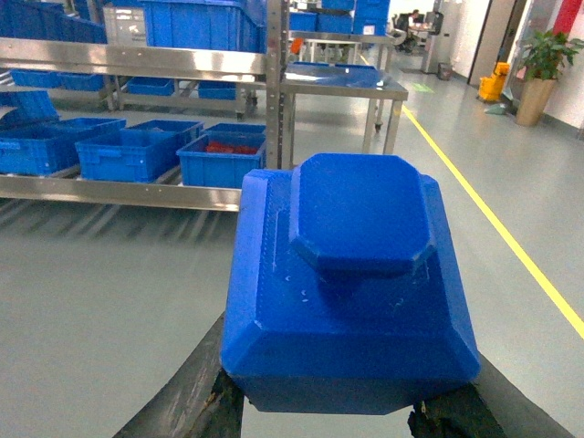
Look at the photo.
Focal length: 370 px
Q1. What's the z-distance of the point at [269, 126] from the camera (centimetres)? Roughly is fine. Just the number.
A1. 159

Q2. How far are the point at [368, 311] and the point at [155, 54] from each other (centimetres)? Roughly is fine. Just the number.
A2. 152

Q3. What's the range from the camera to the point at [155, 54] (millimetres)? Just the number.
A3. 1328

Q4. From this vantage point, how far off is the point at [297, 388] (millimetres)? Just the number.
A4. 72

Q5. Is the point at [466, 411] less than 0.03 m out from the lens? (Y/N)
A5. N.

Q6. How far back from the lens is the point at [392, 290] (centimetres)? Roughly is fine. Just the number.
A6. 7

